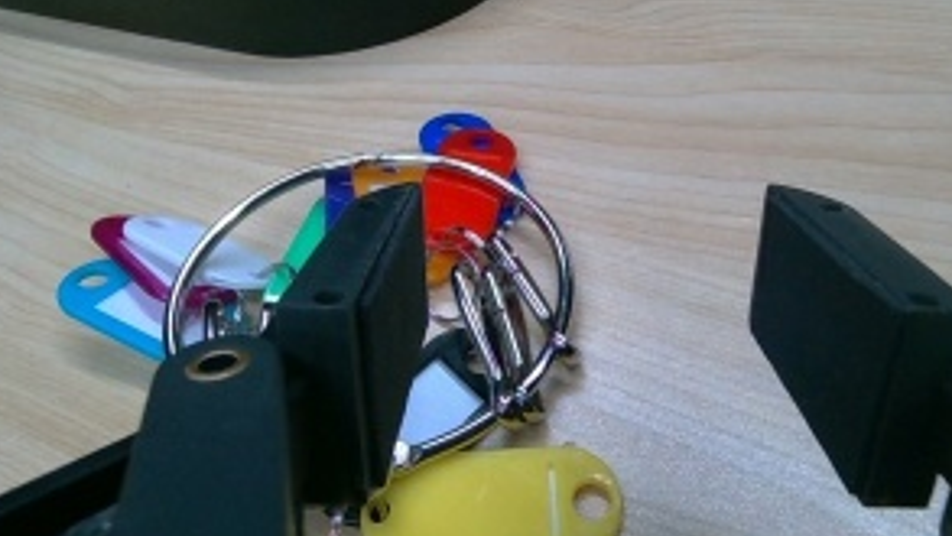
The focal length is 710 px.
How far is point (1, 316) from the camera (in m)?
0.181
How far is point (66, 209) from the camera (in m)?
0.207
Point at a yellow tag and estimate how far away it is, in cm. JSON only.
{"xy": [498, 511], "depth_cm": 12.8}
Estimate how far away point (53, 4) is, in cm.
28.4
